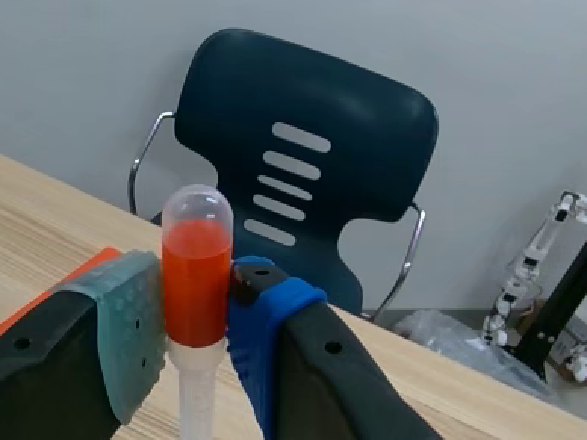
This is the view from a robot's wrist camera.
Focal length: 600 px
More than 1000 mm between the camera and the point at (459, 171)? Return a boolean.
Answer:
true
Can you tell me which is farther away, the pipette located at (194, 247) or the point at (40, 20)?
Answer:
point at (40, 20)
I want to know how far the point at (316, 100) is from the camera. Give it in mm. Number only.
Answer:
1042
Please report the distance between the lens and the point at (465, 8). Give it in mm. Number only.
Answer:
1259
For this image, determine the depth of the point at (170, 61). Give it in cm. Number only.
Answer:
112.6
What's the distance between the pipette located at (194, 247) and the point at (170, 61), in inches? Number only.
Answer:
43.3
